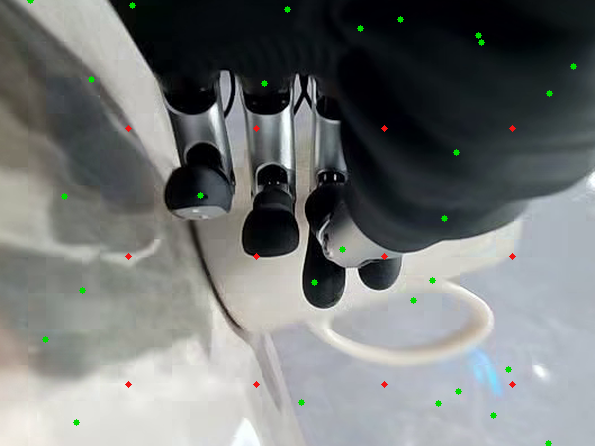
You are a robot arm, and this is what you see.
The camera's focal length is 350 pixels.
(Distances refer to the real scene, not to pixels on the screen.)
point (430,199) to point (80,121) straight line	4 inches
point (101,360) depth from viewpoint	3 inches
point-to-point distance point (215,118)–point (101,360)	3 inches
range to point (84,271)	4 inches
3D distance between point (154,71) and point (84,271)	2 inches
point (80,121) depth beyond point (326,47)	2 inches
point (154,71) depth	3 inches
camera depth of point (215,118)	5 inches
